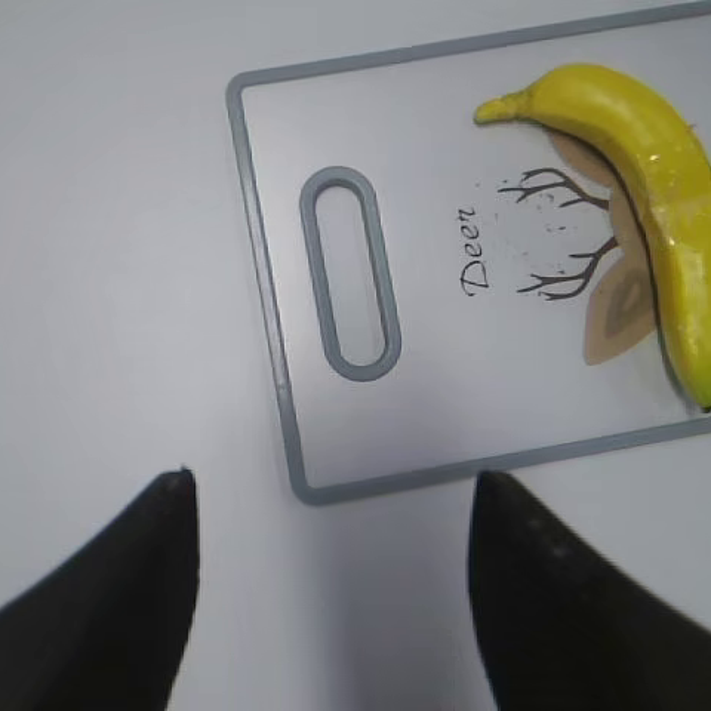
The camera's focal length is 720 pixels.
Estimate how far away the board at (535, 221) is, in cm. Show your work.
Actual size ≈ 22.3 cm
Edge pixels: (505, 33), (573, 457)
Size in pixels = sqrt((573 - 505)^2 + (457 - 33)^2) = 429 px
Distance from the camera = focal length * actual size / size in pixels = 720 * 22.3 / 429 = 37.4 cm
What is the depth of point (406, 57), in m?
0.38
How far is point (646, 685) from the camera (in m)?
0.06
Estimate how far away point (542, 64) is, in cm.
38.4
